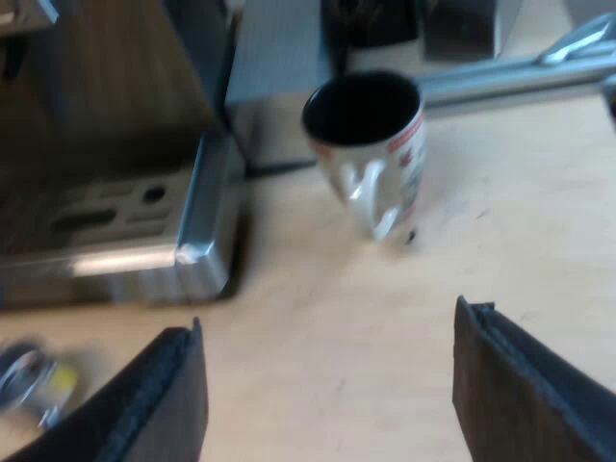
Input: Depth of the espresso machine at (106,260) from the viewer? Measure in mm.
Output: About 425 mm.
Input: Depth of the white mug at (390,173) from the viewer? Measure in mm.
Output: About 395 mm.
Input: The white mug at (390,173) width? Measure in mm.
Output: About 75 mm across.
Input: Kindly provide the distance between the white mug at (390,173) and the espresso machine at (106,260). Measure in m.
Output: About 0.21 m apart.
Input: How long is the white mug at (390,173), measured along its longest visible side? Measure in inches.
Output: 4 in end to end.
